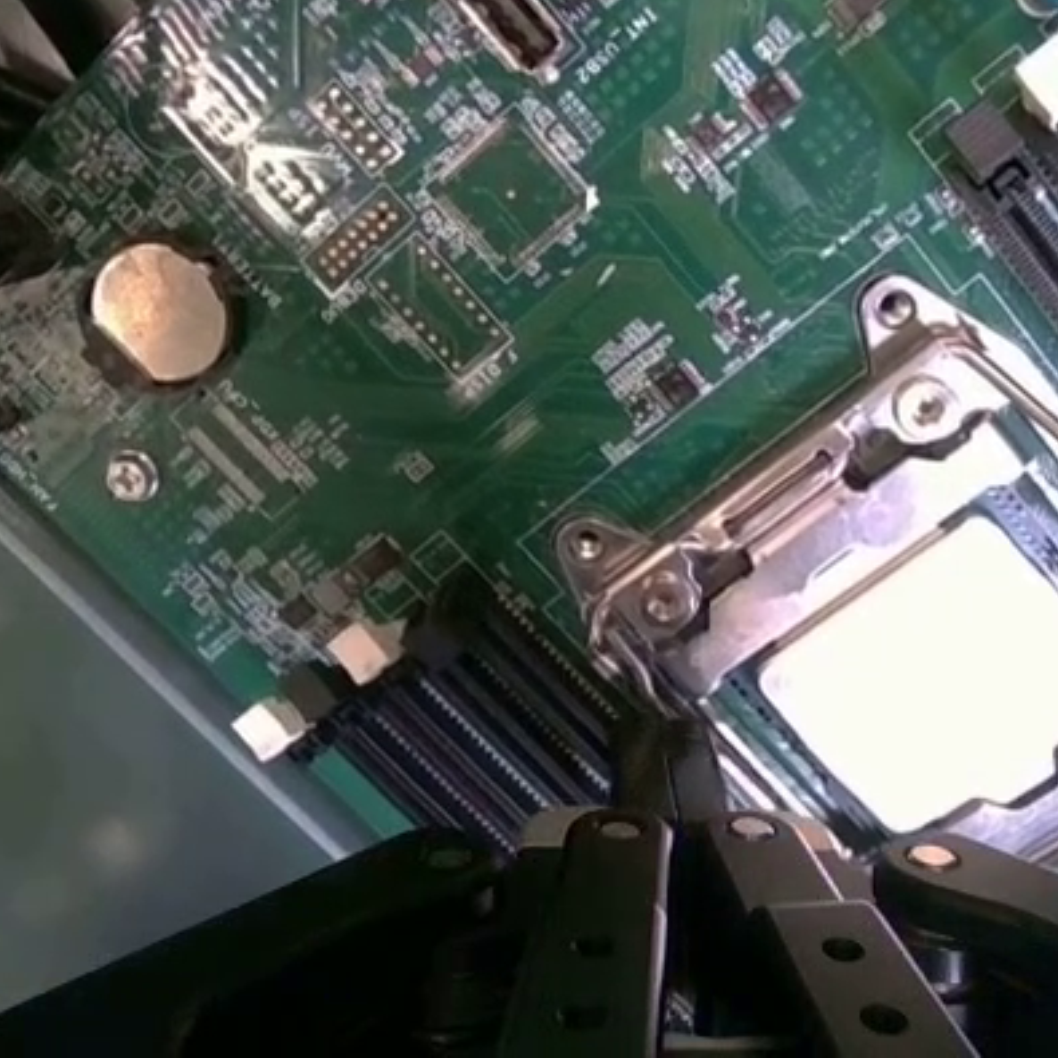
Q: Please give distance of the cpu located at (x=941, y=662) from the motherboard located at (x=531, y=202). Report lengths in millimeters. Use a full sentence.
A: The direct distance between the cpu located at (x=941, y=662) and the motherboard located at (x=531, y=202) works out to 88 mm.
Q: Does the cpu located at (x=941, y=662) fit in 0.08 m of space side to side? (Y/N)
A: Y
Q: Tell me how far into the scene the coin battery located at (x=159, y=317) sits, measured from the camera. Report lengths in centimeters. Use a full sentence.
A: The coin battery located at (x=159, y=317) sits 14.8 cm from the camera.
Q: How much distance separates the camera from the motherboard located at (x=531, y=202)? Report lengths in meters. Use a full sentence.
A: From where the picture was taken, the motherboard located at (x=531, y=202) is about 0.145 m away.
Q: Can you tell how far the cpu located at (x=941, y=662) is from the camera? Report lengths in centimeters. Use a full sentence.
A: From where the picture was taken, the cpu located at (x=941, y=662) is about 15.3 cm away.
